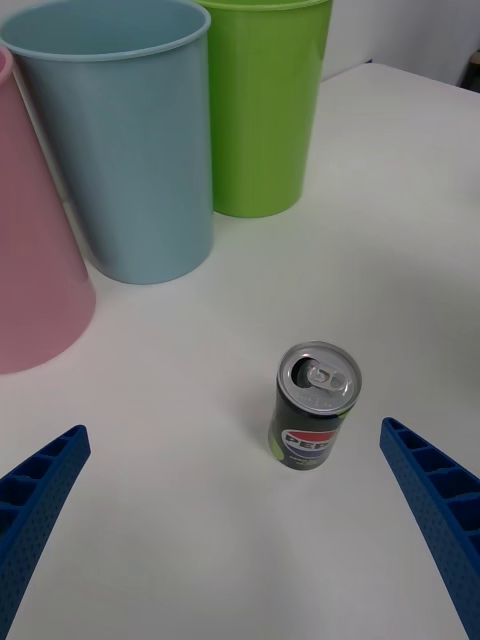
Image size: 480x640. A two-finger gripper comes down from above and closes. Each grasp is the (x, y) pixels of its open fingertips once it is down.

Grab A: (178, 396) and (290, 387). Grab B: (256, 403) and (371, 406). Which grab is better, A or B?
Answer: B

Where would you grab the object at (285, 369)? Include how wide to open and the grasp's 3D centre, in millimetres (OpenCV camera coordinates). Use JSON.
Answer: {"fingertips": [[260, 383], [368, 414]], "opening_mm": 74, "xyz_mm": [50, 51, 266]}

